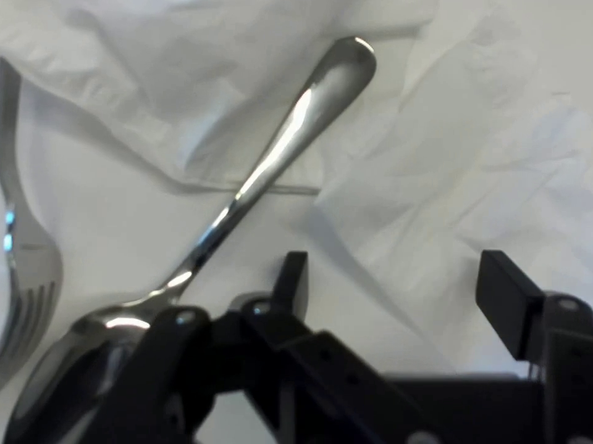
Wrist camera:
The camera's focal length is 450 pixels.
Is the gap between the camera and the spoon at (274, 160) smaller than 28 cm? Yes.
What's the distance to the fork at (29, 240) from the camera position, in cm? About 15.0 cm.
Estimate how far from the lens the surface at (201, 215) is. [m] About 0.160 m.
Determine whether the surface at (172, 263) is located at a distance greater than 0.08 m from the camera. Yes.
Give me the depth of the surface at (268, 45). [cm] About 12.6 cm.
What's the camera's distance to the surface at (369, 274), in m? About 0.173 m.
